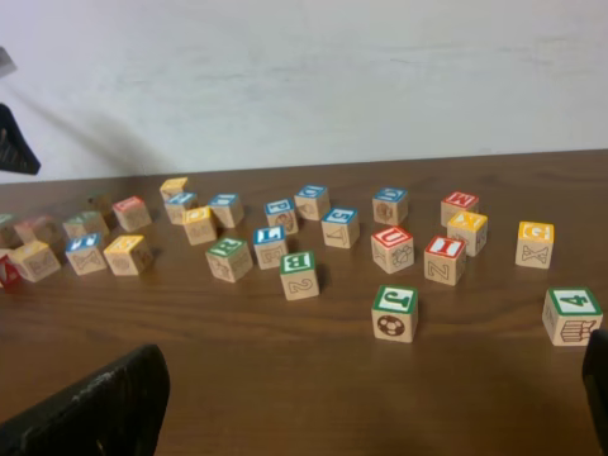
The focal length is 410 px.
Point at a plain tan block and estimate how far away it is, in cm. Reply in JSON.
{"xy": [33, 257], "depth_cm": 42.4}
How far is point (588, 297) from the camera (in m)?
0.297
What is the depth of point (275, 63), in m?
0.560
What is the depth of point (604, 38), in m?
0.514
